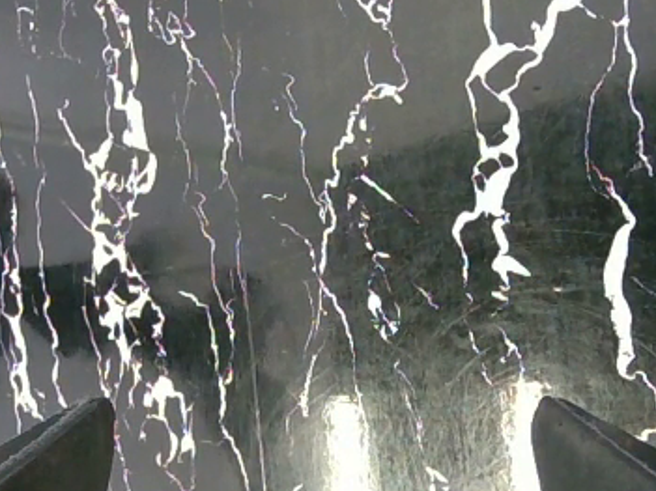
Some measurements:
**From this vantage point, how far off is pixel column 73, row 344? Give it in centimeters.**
Approximately 40.7 cm.

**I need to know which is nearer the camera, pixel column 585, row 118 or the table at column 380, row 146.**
pixel column 585, row 118

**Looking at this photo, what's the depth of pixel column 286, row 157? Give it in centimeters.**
Roughly 31.5 cm.

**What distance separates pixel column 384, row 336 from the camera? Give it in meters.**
That's 0.283 m.

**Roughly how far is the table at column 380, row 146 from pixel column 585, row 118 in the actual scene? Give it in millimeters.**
About 79 mm, straight-line.

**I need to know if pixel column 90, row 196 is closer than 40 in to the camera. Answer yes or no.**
Yes.

